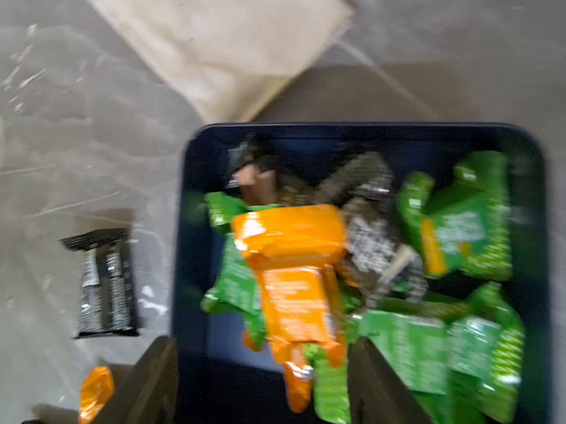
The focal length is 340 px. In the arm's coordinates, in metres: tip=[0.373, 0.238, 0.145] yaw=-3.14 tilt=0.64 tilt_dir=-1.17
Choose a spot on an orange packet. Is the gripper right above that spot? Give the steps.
Orange packet: pixel (97, 387)
Where the gripper would land: (302, 283)
Error right in the image: about -0.159 m
Error up in the image: about -0.089 m
Image right, in the arm's axes = (cos(yaw), sin(yaw)) = (cos(-3.14), sin(-3.14)) = (-1.000, -0.002)
Image up, in the arm's axes = (-sin(yaw), cos(yaw)) = (0.002, -1.000)
Move = error right * image right + error up * image up = -0.159 * (-1.000, -0.002) + (-0.089) * (0.002, -1.000) = (0.159, 0.089) m
Target = tip + move = (0.373, 0.238) + (0.159, 0.089) = (0.532, 0.327) m
Distance to move = sqrt(0.159^2 + 0.089^2) = 0.182 m
Lined up (within 0.02 m)? 0.182 >= 0.02, so no
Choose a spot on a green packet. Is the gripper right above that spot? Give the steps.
Green packet: pixel (458, 220)
Where the gripper would land: (302, 283)
Error right in the image: about 0.079 m
Error up in the image: about 0.033 m
Image right, in the arm's axes = (cos(yaw), sin(yaw)) = (cos(-3.14), sin(-3.14)) = (-1.000, -0.002)
Image up, in the arm's axes = (-sin(yaw), cos(yaw)) = (0.002, -1.000)
Move = error right * image right + error up * image up = 0.079 * (-1.000, -0.002) + 0.033 * (0.002, -1.000) = (-0.079, -0.033) m
Target = tip + move = (0.373, 0.238) + (-0.079, -0.033) = (0.294, 0.205) m
Distance to move = sqrt((-0.079)^2 + (-0.033)^2) = 0.086 m
Lined up (within 0.02 m)? 0.086 >= 0.02, so no
